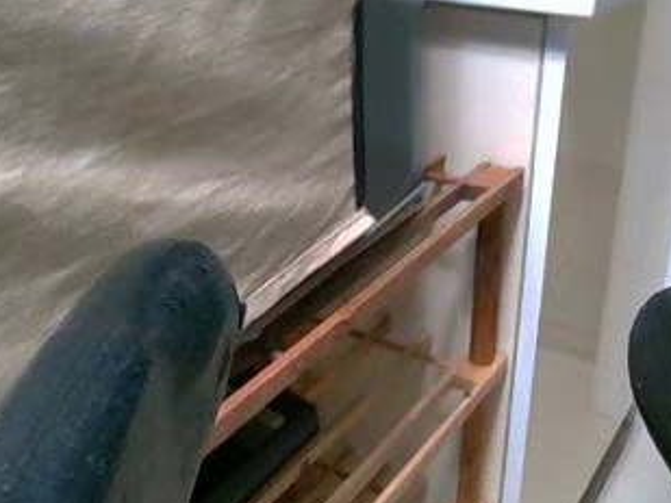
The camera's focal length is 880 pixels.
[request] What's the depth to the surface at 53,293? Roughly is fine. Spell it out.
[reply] Thirty-three centimetres
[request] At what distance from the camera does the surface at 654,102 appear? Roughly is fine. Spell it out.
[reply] Eighty-eight centimetres
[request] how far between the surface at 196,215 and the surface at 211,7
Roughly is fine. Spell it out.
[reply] Nine centimetres
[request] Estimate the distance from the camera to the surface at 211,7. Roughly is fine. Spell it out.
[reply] Thirty-seven centimetres
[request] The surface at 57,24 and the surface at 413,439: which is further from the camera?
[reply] The surface at 413,439
